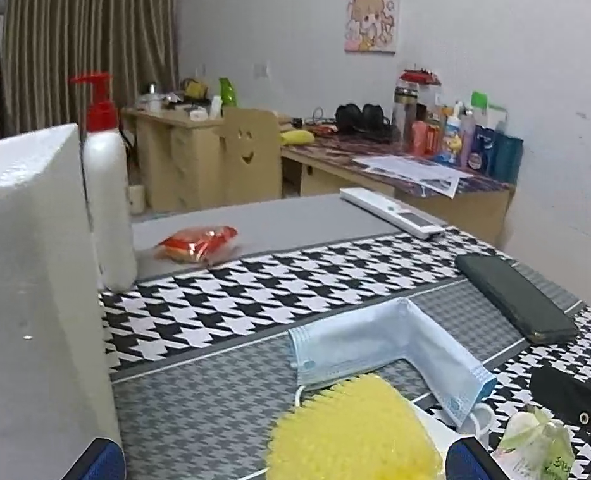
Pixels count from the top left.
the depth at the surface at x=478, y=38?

1079 mm

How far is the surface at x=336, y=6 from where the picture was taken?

1576 mm

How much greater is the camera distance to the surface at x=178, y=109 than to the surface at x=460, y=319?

2182 mm

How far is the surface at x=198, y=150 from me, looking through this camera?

1755 mm

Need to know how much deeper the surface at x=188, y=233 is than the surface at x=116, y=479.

321 mm

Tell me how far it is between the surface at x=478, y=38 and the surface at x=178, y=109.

2003 mm

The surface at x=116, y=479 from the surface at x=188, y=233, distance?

335 mm

